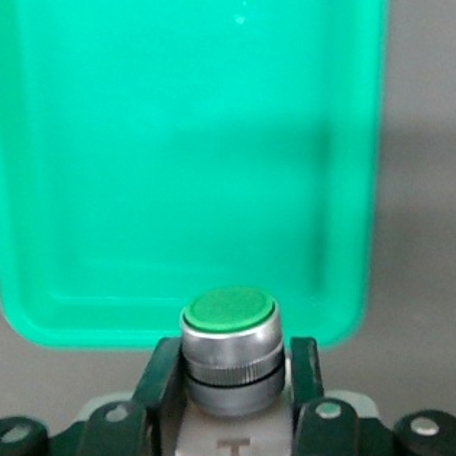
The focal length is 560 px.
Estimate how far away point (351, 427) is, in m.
0.113
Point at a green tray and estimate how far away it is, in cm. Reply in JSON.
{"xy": [171, 13], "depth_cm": 37.2}
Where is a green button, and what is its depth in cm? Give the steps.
Pixel: (226, 310)
Opposite edges: (184, 309), (272, 309)
Apparent span = 272 − 184 = 88 px
Real span ≈ 2.5 cm
Depth = focal length × real span / apparent span = 560 × 2.5 / 88 = 15.9 cm
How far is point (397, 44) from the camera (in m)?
0.384
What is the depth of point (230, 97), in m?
0.390
